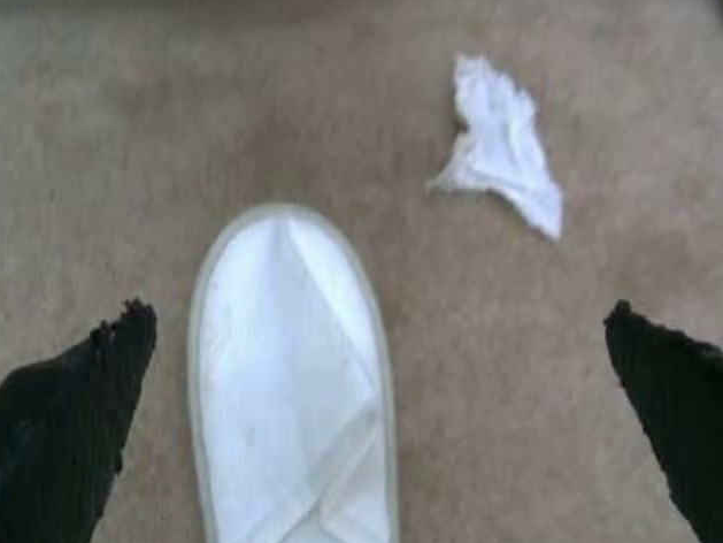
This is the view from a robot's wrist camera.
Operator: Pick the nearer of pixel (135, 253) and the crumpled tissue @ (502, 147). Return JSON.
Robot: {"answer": "pixel (135, 253)"}
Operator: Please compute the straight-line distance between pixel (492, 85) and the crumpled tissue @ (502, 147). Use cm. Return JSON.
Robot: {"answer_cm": 4.4}
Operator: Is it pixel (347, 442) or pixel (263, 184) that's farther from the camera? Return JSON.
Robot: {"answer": "pixel (263, 184)"}
